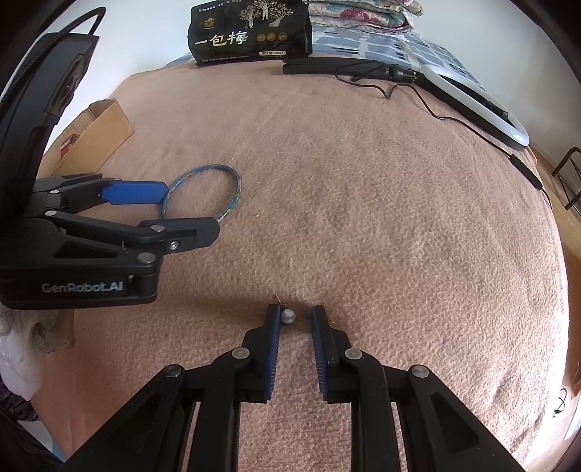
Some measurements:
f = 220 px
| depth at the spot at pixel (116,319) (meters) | 0.125 |
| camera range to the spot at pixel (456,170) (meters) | 0.166 |
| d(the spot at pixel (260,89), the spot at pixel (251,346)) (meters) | 0.296 |
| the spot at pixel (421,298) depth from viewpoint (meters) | 0.122 |
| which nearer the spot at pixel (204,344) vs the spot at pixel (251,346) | spot at pixel (251,346) |
